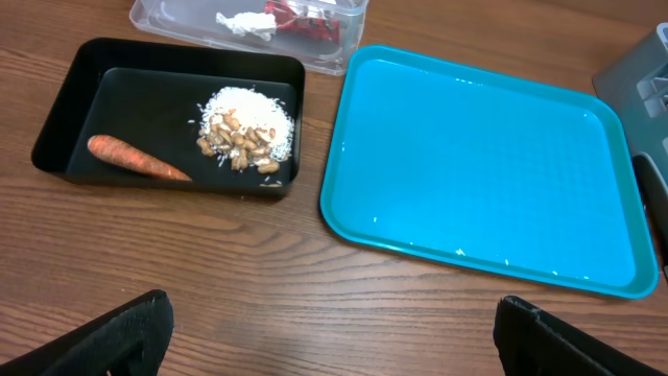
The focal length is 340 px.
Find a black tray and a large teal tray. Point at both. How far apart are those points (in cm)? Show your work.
Black tray: pixel (138, 84), depth: about 43.6 cm
Large teal tray: pixel (481, 179), depth: about 44.3 cm
Gap across the image: about 46.4 cm
Depth gap = 44.3 - 43.6 = 0.7 cm
Distance = sqrt(gap across the image^2 + depth gap^2) = sqrt(46.4^2 + 0.7^2) = 46.4 cm
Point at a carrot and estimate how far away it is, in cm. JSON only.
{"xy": [112, 150], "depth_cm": 34.7}
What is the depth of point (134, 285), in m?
0.336
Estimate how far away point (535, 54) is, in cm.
56.3
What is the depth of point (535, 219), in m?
0.428
